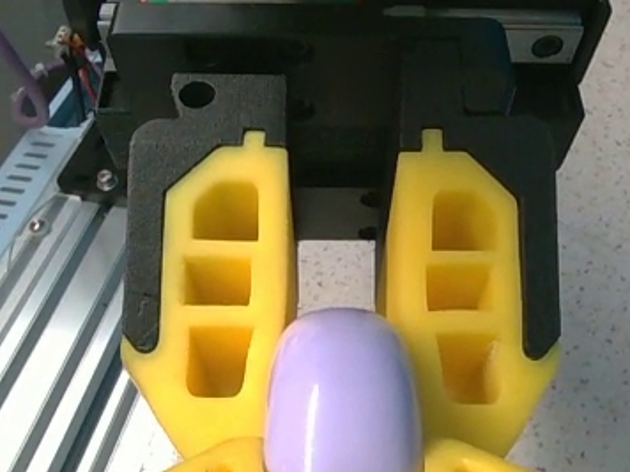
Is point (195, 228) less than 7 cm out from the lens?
No

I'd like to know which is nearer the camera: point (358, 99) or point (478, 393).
point (478, 393)

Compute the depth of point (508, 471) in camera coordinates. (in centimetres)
8.0

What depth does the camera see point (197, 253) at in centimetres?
10.9

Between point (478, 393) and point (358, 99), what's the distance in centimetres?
6.1

